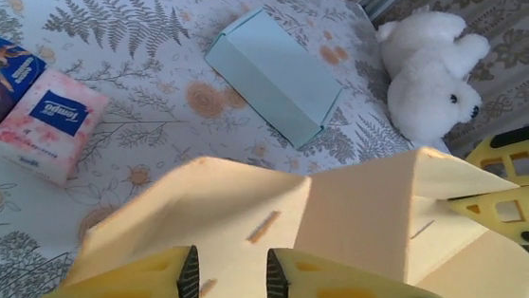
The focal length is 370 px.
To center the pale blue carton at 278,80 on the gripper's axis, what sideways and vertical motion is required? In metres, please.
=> right by 0.05, down by 0.06
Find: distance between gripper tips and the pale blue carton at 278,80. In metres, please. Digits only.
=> 0.32
